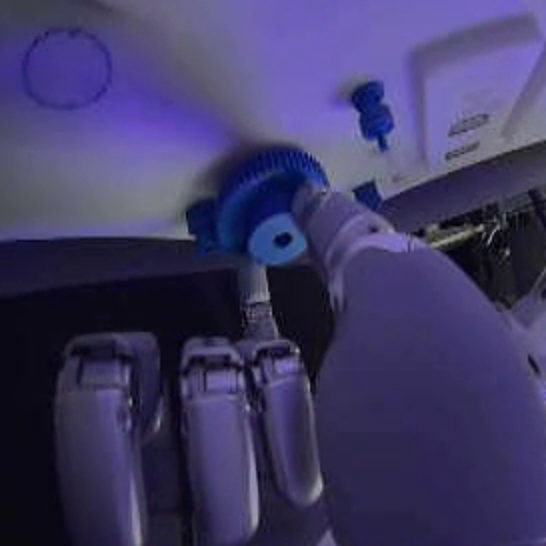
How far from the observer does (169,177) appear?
0.384 ft

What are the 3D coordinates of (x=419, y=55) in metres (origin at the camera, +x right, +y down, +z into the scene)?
(0.050, -0.067, 0.079)

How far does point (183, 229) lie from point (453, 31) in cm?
16.2

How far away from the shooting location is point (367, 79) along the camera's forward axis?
0.299 ft

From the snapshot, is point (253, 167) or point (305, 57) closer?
point (305, 57)

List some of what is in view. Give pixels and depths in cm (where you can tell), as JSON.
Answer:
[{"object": "little blue peg", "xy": [377, 109], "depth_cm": 9.5}, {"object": "small blue gear", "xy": [265, 205]}]

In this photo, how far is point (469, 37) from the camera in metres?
0.07

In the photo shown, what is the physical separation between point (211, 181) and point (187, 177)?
0.01 meters

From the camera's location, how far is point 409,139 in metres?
0.14

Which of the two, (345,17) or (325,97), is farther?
(325,97)

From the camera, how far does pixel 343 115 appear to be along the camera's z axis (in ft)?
0.36

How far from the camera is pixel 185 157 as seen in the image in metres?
0.11

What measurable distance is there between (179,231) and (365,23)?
0.457ft

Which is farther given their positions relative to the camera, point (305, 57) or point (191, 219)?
point (191, 219)

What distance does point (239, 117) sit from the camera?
0.10 meters

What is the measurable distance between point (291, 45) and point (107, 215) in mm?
102

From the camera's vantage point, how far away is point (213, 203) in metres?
0.15

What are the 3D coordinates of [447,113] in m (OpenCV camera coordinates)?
(0.080, -0.066, 0.105)
